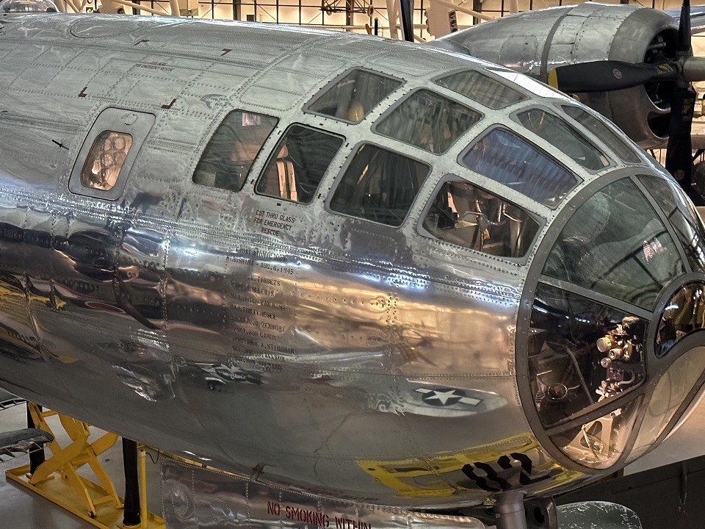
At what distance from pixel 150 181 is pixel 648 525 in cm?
561

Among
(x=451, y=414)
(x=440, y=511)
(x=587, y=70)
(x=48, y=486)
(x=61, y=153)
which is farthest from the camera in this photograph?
(x=587, y=70)

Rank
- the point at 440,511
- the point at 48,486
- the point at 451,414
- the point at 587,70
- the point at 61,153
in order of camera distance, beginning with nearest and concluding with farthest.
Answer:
the point at 451,414 < the point at 61,153 < the point at 440,511 < the point at 48,486 < the point at 587,70

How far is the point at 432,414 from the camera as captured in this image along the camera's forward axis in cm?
432

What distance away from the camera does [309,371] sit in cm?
444

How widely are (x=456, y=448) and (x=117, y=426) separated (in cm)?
213

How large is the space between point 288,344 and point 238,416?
1.88ft

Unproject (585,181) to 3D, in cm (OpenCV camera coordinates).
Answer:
(112, -40, 443)

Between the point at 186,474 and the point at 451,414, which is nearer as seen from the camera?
the point at 451,414

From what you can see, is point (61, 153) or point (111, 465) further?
point (111, 465)

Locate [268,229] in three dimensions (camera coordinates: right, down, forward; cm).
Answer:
(-42, -17, 453)

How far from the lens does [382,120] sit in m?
4.66

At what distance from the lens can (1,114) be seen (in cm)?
561

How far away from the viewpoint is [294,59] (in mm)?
5206

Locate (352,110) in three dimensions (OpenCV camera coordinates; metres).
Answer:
(0.00, -0.80, 4.77)

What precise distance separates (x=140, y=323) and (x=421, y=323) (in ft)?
5.04

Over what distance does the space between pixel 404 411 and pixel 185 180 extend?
167 centimetres

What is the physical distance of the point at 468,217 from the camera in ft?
14.2

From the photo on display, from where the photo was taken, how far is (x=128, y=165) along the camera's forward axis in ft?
16.4

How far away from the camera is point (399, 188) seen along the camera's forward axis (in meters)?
4.43

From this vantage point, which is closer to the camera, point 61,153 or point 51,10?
point 61,153

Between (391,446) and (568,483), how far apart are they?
0.91 m

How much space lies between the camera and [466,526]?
6500mm
